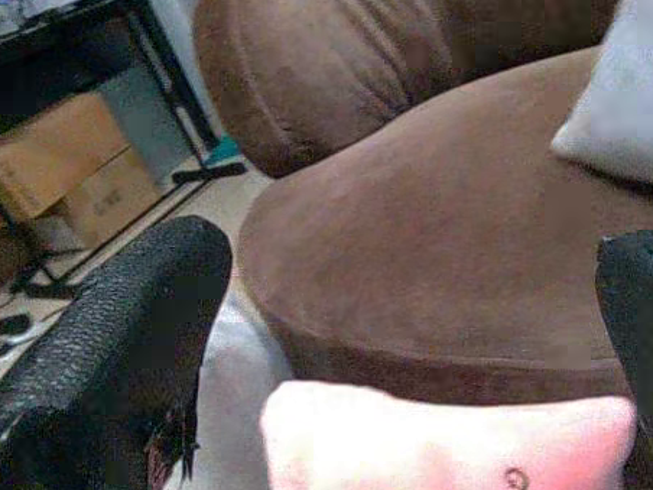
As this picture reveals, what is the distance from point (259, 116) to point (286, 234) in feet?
0.64

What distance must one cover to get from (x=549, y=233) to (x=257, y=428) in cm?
29.3

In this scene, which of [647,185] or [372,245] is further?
[372,245]

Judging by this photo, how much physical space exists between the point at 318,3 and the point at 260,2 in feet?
0.25

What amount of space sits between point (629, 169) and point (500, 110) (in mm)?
211

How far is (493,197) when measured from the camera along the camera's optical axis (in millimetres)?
449

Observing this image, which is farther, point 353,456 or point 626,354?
point 353,456

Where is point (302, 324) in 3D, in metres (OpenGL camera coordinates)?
(-0.020, -0.067, -0.508)

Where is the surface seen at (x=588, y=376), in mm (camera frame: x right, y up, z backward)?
(160, -80, -356)

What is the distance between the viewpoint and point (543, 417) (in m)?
0.36

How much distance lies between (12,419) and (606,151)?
40.3 cm

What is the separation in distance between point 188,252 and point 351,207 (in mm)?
454

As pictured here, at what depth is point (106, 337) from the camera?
0.07 m

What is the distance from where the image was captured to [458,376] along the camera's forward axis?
0.41 m

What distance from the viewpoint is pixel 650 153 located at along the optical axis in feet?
1.16

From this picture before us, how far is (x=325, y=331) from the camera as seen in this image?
1.591ft

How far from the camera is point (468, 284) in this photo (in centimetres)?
41.1

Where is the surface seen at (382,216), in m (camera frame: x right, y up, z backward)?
(0.048, 0.025, -0.501)

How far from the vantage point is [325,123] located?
72.8cm

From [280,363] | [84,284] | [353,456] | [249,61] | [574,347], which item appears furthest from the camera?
[249,61]

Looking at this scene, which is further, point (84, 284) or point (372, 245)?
point (372, 245)

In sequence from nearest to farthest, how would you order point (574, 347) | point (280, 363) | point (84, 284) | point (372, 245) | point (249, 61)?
point (84, 284), point (574, 347), point (372, 245), point (280, 363), point (249, 61)

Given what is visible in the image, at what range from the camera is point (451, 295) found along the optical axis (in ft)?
1.36
